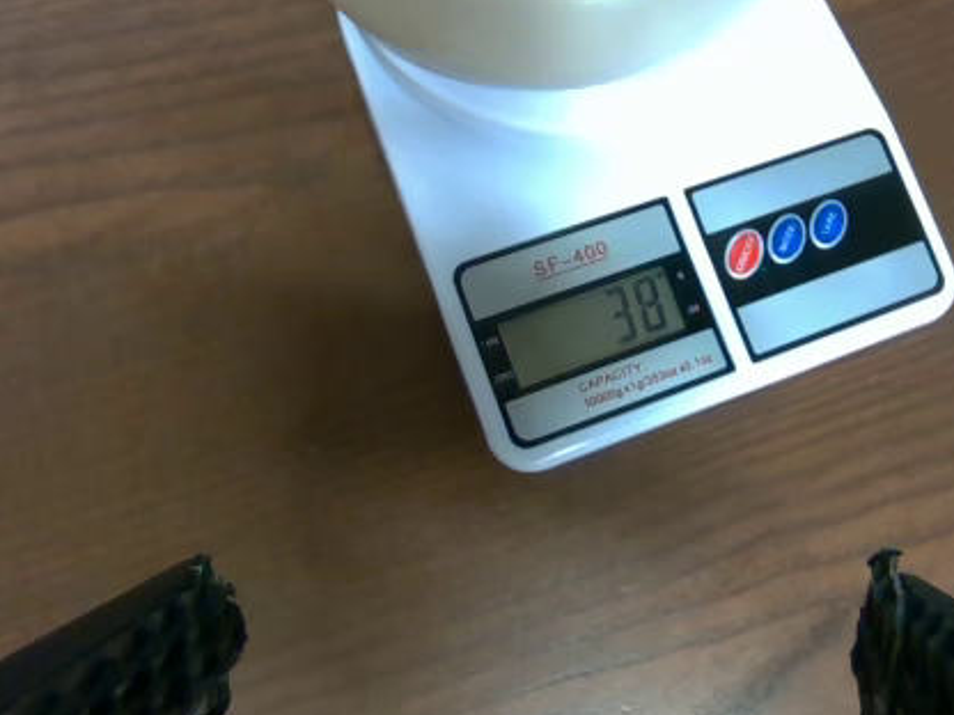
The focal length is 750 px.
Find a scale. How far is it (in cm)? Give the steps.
Pixel: (677, 237)
Edges: (420, 252), (870, 87)
Apparent size = √((870 − 420)² + (252 − 87)²) = 479 px
Physical size ≈ 15.0 cm
Distance = focal length × physical size ÷ apparent size = 750 × 15.0 ÷ 479 = 23.5 cm
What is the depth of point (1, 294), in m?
0.224
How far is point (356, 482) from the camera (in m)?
0.216
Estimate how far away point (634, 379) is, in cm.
21.4
